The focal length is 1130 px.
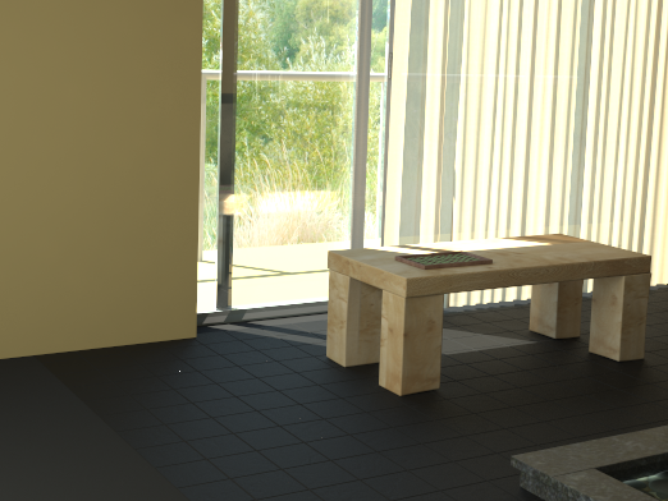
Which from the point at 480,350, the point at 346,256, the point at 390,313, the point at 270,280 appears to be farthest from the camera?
the point at 270,280

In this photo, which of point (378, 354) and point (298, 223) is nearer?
point (378, 354)

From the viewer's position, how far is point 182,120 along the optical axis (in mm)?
4254

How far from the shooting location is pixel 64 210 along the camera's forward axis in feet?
13.4

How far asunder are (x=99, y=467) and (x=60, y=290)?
3.82 ft

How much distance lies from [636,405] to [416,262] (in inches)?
34.1

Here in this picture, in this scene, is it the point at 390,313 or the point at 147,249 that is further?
the point at 147,249

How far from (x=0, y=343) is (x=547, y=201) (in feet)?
8.20

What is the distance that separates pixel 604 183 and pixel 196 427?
267 cm

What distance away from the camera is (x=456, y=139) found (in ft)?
16.0

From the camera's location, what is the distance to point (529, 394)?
389 cm

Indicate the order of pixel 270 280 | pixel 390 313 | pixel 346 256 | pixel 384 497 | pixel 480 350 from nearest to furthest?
1. pixel 384 497
2. pixel 390 313
3. pixel 346 256
4. pixel 480 350
5. pixel 270 280

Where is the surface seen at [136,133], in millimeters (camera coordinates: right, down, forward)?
(-731, -433, 4172)

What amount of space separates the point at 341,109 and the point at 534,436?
6.06 ft

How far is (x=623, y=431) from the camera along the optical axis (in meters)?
3.55

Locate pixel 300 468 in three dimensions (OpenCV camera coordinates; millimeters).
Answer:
(-93, 595, 3160)

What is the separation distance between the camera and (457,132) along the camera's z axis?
16.0 ft

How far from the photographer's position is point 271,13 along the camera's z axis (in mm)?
4548

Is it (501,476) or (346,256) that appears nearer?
(501,476)

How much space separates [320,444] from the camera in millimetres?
3349

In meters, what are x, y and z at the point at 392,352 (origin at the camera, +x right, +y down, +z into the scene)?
(0.19, 0.34, 3.84)

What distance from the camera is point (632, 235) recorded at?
18.0 feet

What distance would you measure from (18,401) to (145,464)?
684 mm
